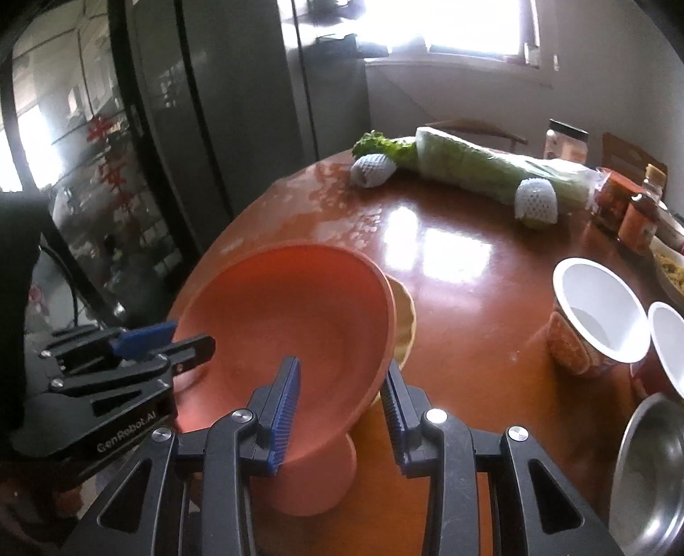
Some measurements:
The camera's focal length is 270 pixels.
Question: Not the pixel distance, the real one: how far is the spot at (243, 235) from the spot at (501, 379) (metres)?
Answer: 0.333 m

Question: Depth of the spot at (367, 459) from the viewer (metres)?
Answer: 0.141 m

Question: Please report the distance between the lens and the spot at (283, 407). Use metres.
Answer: 0.085 m

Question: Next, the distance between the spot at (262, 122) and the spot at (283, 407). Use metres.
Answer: 0.967 m

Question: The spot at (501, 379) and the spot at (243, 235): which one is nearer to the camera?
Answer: The spot at (501, 379)

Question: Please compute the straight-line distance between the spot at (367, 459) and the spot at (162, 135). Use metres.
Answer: 1.563 m

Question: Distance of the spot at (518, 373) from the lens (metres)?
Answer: 0.168 m

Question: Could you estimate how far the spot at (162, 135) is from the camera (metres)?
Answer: 1.054 m

